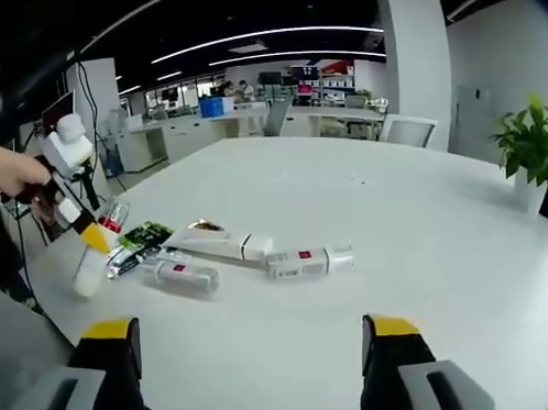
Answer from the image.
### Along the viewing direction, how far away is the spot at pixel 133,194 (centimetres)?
62.4 centimetres

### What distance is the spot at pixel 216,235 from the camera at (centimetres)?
35.8 centimetres

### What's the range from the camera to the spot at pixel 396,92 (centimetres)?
210.5 centimetres

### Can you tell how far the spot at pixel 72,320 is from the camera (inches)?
8.2 inches

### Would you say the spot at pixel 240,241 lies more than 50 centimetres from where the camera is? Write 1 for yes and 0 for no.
0

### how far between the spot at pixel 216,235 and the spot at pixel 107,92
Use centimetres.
479.8 centimetres

